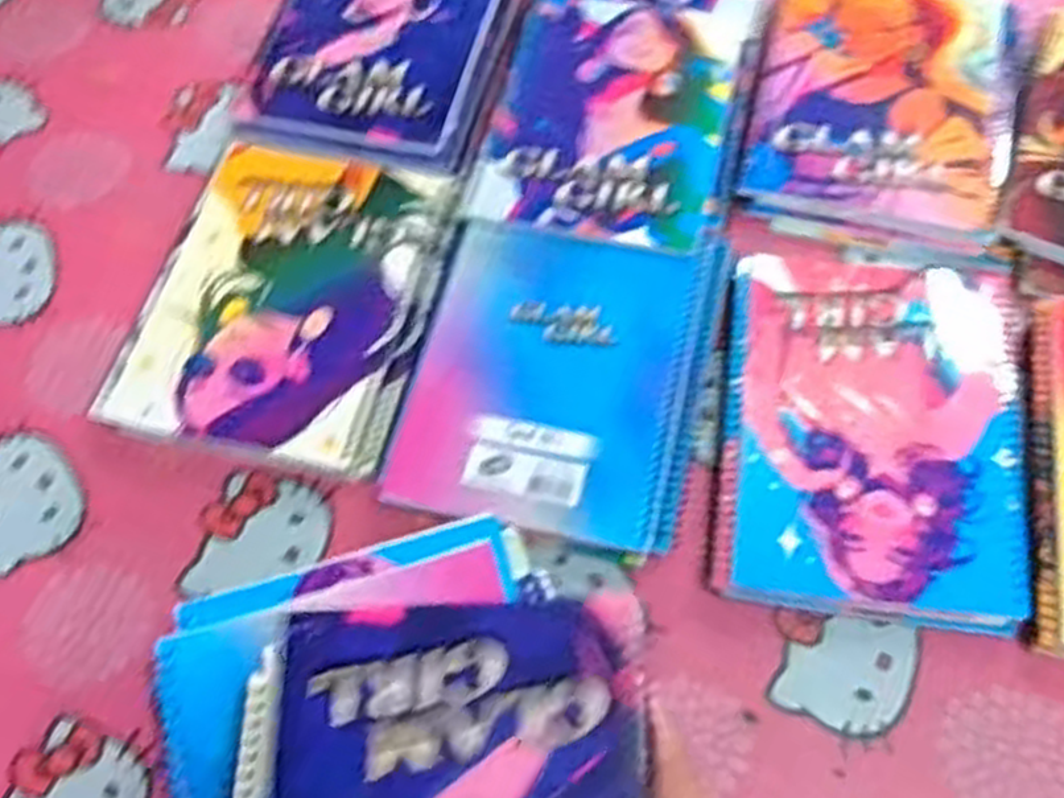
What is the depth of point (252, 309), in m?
0.612
